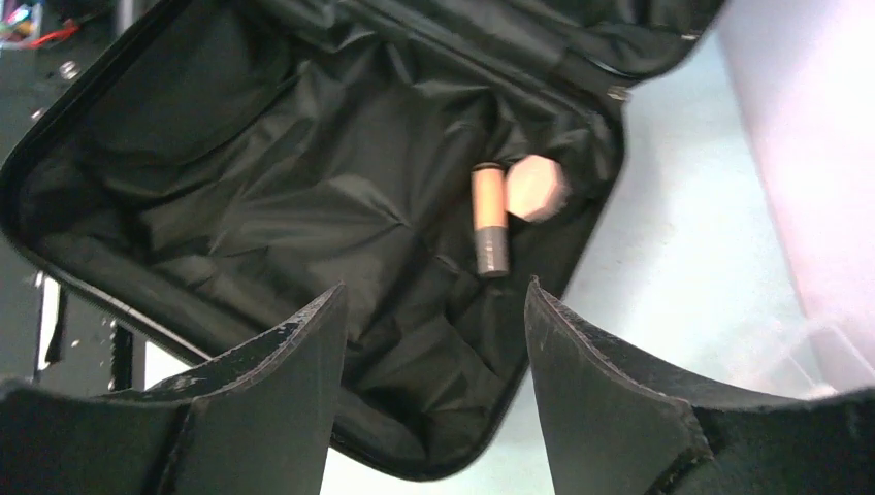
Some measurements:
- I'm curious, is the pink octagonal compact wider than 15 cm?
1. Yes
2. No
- 2. No
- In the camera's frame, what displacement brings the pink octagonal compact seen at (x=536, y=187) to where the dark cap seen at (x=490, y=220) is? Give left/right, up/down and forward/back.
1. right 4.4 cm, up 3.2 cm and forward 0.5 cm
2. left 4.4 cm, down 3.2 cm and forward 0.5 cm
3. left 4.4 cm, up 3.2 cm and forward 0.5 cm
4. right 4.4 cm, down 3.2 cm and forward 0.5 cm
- 2. left 4.4 cm, down 3.2 cm and forward 0.5 cm
